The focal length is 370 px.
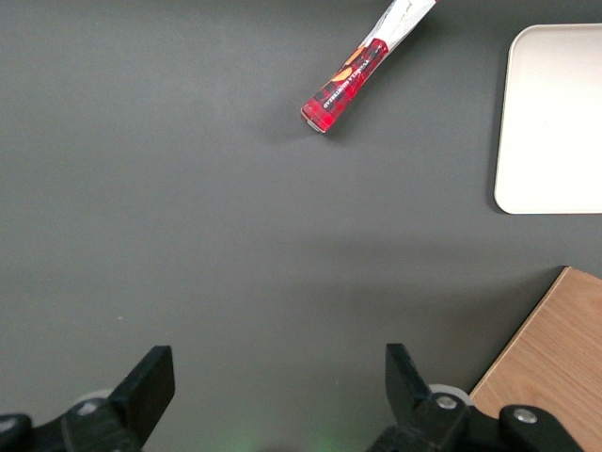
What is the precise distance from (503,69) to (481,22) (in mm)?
73

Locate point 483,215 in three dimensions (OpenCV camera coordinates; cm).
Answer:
(28.3, -2.5, 57.1)

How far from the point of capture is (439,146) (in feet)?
1.799

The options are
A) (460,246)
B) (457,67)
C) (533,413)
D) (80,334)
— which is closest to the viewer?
(533,413)

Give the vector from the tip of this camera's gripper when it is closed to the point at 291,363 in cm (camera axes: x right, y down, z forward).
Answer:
(-1.0, 17.8, 46.8)

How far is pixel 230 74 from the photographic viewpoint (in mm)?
528

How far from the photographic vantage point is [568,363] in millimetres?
503

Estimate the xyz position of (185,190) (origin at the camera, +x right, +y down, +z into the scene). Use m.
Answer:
(-0.183, -0.062, 0.566)

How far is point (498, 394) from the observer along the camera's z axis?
0.576 metres

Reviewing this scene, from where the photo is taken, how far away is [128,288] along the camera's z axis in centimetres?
60.3

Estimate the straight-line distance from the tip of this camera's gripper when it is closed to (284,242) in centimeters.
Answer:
42.2

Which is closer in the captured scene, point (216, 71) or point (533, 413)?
point (533, 413)

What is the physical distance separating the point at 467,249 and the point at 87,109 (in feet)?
2.038

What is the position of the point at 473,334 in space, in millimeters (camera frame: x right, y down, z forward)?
(288, 176, 616)

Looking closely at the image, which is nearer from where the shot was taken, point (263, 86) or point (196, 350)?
point (263, 86)

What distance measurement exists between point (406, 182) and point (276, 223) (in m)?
0.212

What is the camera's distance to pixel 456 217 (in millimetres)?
572

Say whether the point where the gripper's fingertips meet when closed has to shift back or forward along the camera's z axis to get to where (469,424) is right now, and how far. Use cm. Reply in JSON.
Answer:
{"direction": "back", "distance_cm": 6.6}

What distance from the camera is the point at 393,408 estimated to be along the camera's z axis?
135 millimetres

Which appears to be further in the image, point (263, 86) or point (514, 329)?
point (514, 329)

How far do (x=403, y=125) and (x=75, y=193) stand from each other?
0.515 m

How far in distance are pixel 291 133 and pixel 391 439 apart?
1.653ft

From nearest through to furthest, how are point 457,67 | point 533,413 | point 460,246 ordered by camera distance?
1. point 533,413
2. point 457,67
3. point 460,246

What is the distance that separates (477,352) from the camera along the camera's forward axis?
0.623m

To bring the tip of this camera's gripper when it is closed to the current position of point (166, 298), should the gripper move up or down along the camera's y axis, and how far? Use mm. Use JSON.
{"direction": "down", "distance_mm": 59}

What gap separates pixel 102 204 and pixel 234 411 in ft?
1.387

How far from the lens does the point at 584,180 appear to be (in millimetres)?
555
